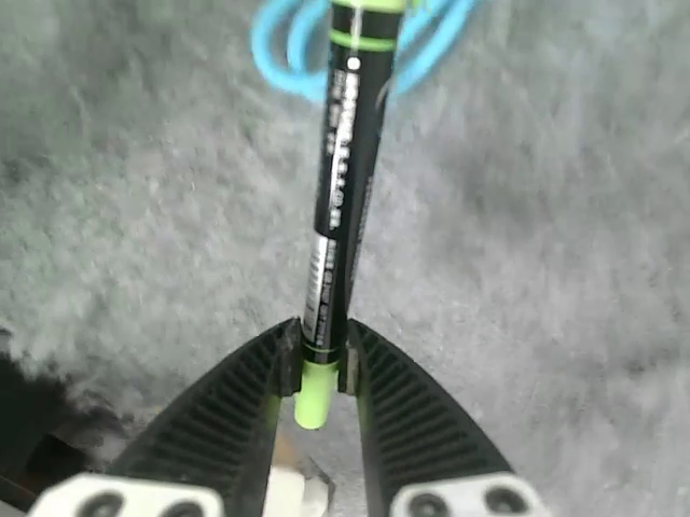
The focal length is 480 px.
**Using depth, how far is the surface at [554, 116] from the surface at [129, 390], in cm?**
22.1cm

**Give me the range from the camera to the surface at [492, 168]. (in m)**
0.179m or so.

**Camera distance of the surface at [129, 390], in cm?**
Depth: 23.6cm.

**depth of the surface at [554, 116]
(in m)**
That's 0.170m.

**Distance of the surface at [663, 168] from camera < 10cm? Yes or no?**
no

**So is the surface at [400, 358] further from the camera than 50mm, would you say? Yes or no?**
yes

